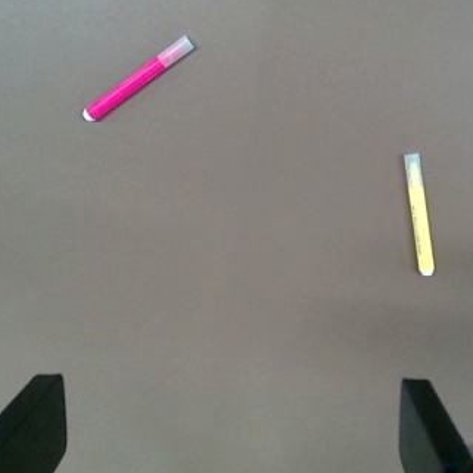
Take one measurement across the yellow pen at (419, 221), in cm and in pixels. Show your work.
Real size ≈ 13.4 cm
Edges: (411, 153), (427, 276)
Apparent size = √((427 − 411)² + (276 − 153)²) = 124 px
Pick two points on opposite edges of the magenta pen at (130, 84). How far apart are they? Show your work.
Real size ≈ 13.4 cm
Edges: (86, 118), (191, 39)
Apparent size = √((191 − 86)² + (118 − 39)²) = 131 px
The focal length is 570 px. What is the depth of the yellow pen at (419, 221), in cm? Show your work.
Depth = focal length × real size / apparent size = 570 × 13.4 / 124 = 61.6 cm
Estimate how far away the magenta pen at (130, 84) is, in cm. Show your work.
Depth = focal length × real size / apparent size = 570 × 13.4 / 131 = 58.3 cm
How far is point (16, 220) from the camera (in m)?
0.612
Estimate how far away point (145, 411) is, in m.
0.651
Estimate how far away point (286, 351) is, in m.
0.637
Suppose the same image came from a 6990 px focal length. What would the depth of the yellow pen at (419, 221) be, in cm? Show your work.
Depth = focal length × real size / apparent size = 6990 × 13.4 / 124 = 755.4 cm
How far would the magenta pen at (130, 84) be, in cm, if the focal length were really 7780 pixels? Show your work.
Depth = focal length × real size / apparent size = 7780 × 13.4 / 131 = 795.8 cm
